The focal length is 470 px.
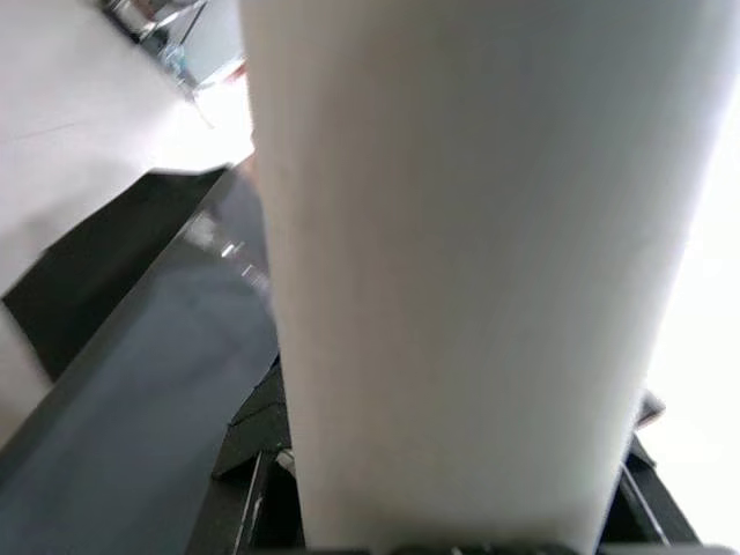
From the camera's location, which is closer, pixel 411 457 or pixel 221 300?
pixel 411 457

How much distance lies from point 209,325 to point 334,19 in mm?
317

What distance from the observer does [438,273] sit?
0.140 ft

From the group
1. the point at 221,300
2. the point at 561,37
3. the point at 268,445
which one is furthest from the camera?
the point at 221,300

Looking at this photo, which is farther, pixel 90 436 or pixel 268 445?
pixel 90 436

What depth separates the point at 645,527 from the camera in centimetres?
6.0

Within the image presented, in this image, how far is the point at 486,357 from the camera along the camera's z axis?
4.4 centimetres

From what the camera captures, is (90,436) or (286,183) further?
(90,436)

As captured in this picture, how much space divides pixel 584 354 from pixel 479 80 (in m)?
0.027

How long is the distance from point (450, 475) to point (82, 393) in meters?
0.231

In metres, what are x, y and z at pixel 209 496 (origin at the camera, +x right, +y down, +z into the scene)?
(-0.022, 0.029, 0.063)

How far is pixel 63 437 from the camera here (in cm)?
20.6

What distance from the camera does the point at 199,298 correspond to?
13.42 inches

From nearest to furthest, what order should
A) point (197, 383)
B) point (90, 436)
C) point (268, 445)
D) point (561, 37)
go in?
1. point (561, 37)
2. point (268, 445)
3. point (90, 436)
4. point (197, 383)

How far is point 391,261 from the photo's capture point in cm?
4.3

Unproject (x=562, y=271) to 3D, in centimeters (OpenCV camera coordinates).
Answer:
(1.7, -0.1, 4.2)

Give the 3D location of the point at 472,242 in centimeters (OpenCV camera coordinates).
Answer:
(0.9, -0.3, 4.2)

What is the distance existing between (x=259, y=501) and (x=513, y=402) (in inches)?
1.40

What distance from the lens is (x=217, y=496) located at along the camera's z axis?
0.062 meters

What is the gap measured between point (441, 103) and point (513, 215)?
12 millimetres

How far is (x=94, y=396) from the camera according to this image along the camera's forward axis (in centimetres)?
22.5

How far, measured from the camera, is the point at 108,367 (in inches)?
9.54
